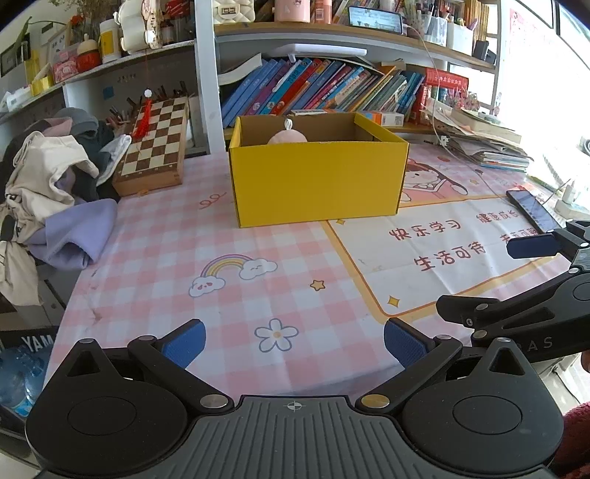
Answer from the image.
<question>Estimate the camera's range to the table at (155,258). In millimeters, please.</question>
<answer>334</answer>
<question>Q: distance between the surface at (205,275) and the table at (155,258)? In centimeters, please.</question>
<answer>8.7</answer>
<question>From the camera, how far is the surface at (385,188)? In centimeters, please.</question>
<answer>37.1</answer>
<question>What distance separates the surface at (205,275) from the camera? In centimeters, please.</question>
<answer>31.0</answer>
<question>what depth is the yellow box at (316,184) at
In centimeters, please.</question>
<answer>35.1</answer>
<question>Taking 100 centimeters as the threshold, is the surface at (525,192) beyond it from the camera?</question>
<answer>No</answer>
